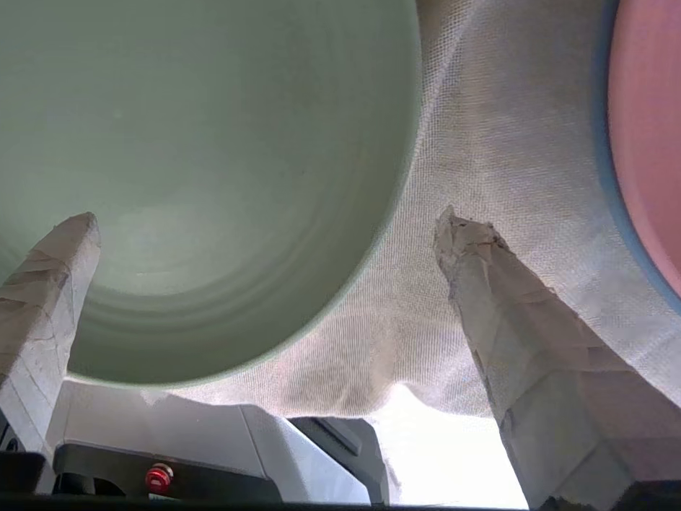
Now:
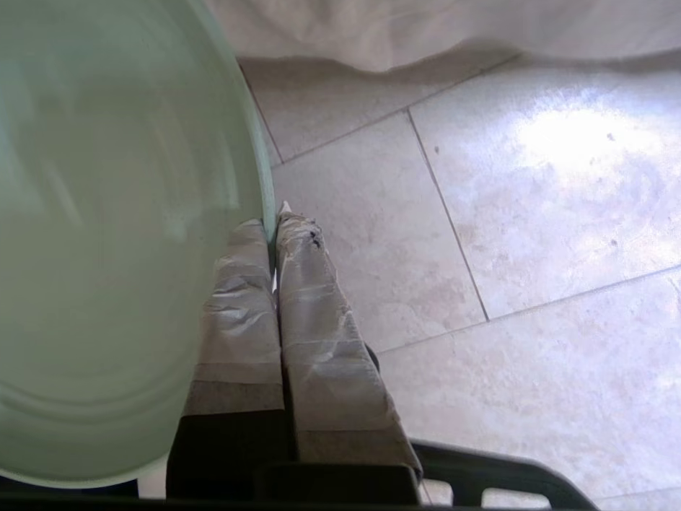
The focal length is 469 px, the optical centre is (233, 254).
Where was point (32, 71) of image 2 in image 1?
out of view
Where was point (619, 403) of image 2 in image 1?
out of view
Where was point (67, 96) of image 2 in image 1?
out of view
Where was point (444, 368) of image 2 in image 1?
out of view
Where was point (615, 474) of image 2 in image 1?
out of view
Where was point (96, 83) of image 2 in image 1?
out of view
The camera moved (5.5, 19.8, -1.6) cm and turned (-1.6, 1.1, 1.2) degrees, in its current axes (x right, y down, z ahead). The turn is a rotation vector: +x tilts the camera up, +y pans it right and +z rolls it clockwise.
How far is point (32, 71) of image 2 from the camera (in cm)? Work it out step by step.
In image 1: out of view, so can't triangulate
Depth by eye: about 16.2 cm
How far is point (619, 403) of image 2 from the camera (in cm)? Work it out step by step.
In image 1: out of view, so can't triangulate
Depth by eye: about 69.4 cm
